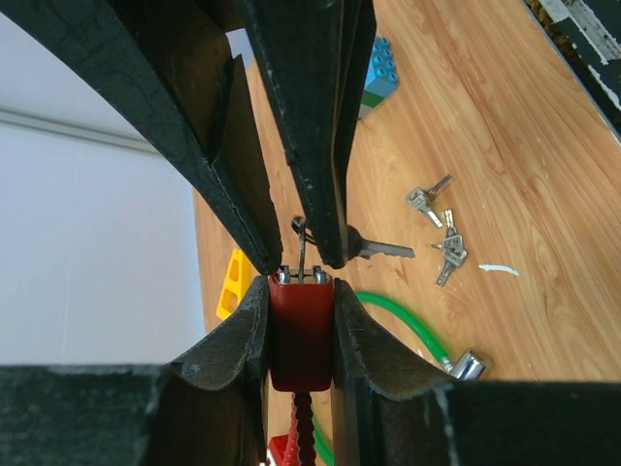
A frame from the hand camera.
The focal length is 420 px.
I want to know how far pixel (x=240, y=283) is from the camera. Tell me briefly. I'd say 661 mm.
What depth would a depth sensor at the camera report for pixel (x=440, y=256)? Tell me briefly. That's 369 mm.
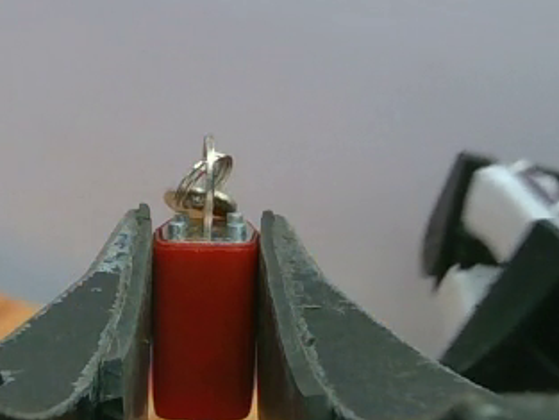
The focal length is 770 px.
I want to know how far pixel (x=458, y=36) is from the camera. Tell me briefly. I'd say 761 mm.
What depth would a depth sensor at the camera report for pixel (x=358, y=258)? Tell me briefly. That's 855 mm.
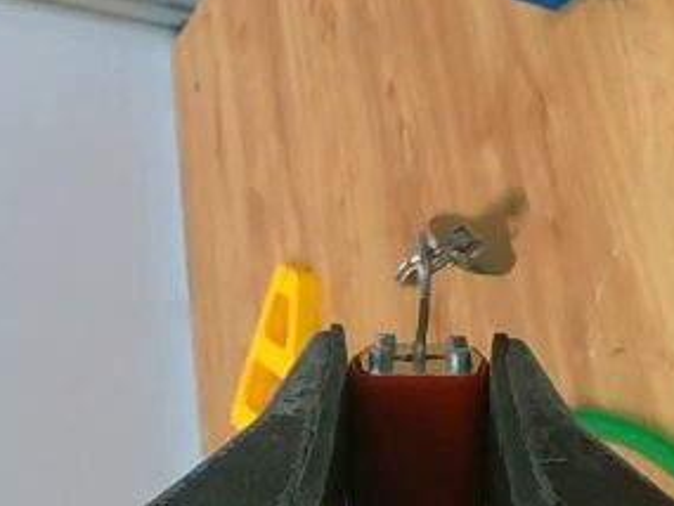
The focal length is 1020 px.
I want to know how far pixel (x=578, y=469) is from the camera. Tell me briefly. I'd say 95 mm.
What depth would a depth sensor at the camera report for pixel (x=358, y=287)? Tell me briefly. That's 626 mm.
